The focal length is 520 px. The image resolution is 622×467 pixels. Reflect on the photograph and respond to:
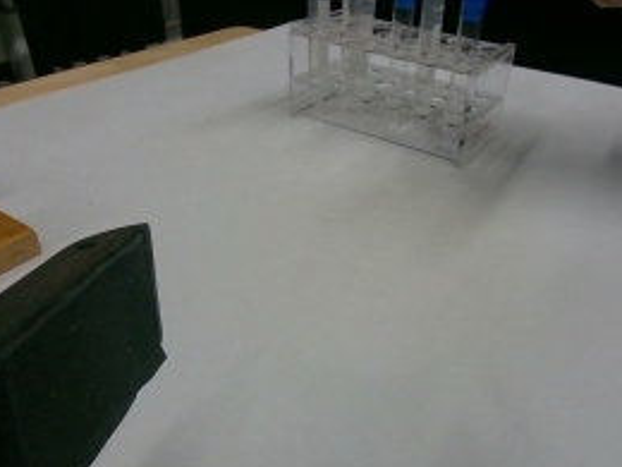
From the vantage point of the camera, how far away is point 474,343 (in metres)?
0.224

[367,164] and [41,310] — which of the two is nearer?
[41,310]

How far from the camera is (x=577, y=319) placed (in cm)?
23.5

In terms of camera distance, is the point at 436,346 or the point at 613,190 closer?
the point at 436,346

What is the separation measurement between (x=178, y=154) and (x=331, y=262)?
15.9cm

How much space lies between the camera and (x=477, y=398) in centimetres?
19.9

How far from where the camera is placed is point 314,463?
17.8 centimetres

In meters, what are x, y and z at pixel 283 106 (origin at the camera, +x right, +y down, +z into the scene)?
(-0.023, -0.110, 0.452)

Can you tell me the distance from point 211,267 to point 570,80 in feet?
1.561

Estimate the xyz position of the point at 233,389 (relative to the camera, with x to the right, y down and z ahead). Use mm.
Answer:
(-29, 60, 204)

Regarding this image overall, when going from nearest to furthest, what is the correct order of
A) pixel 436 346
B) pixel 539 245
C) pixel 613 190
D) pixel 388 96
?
pixel 436 346
pixel 539 245
pixel 613 190
pixel 388 96

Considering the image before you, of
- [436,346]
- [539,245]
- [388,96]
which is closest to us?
[436,346]

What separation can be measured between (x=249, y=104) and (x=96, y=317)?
398 millimetres

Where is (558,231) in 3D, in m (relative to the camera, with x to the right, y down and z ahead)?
(0.149, -0.001, 0.299)

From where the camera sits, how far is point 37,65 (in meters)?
2.183

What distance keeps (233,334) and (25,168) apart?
0.207 meters

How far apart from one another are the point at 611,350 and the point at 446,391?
82 millimetres

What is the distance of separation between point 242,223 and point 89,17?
235.5 centimetres

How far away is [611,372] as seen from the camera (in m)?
0.209

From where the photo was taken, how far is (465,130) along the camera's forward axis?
35.0 centimetres

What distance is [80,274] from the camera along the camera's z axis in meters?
0.073

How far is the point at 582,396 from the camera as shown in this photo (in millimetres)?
199

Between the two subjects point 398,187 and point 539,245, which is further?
point 398,187
